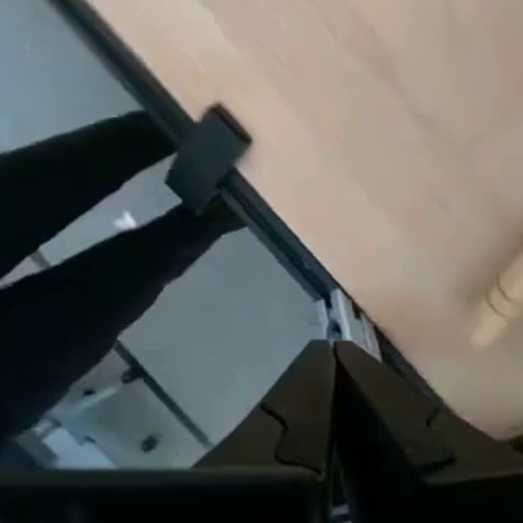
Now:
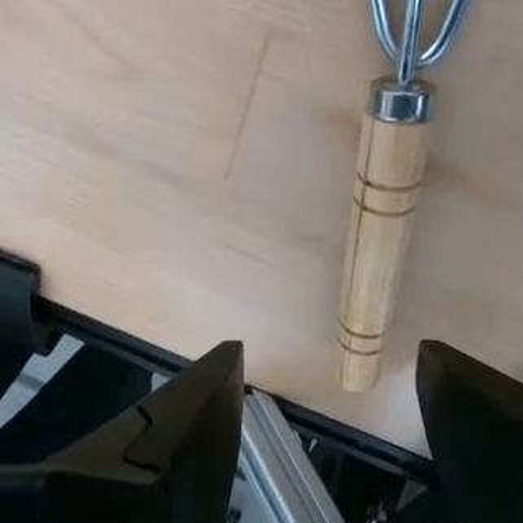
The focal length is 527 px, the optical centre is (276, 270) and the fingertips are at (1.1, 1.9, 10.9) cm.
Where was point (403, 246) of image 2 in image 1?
out of view
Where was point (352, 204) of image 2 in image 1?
out of view
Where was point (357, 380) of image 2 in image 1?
[489, 335]
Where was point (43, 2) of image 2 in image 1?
out of view
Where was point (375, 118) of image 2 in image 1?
out of view
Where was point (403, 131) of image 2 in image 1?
out of view
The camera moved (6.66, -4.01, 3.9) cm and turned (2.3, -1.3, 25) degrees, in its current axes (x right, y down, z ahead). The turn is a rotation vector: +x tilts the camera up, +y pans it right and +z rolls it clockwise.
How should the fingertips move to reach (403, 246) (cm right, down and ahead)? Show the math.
In image 1: out of view, so can't triangulate
Depth by eye ≈ 14.0 cm
Right of the camera = (x - centre x) · depth / focal length = (403 - 276) · 14.0 / 527 = 3.4 cm
Down from the camera = (y - centre y) · depth / focal length = (246 - 270) · 14.0 / 527 = -0.6 cm
From the fingertips = (right, down, depth) - fingertips = (3.4, -0.6, 14.0) - (1.1, 1.9, 10.9) = (2.3, -2.5, 3.1) cm
Would closing now pinch that exact spot? no
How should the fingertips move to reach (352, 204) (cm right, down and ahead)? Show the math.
In image 1: out of view, so can't triangulate
Depth by eye ≈ 13.9 cm
Right of the camera = (x - centre x) · depth / focal length = (352 - 276) · 13.9 / 527 = 2.0 cm
Down from the camera = (y - centre y) · depth / focal length = (204 - 270) · 13.9 / 527 = -1.7 cm
From the fingertips = (right, down, depth) - fingertips = (2.0, -1.7, 13.9) - (1.1, 1.9, 10.9) = (0.9, -3.6, 3.0) cm
Would closing now pinch that exact spot? no
